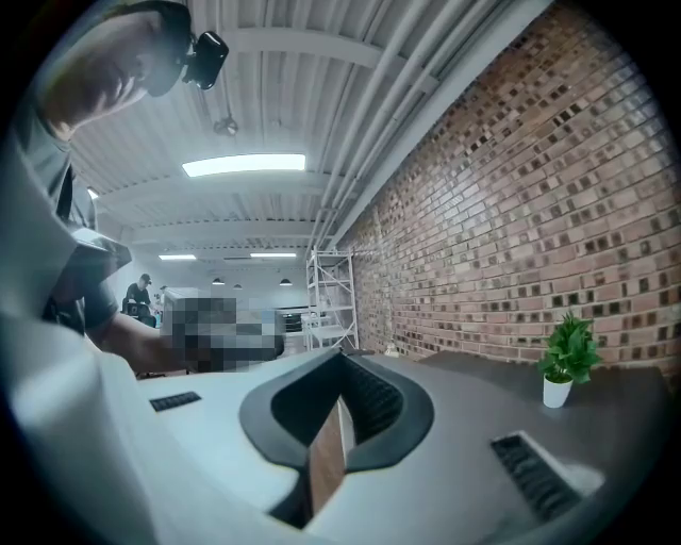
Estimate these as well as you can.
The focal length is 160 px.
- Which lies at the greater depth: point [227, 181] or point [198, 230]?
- Point [198, 230].
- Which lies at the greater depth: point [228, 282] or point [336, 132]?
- Point [228, 282].
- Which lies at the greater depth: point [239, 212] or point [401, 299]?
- Point [239, 212].
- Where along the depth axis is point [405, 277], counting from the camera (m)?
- Around 1.35 m.
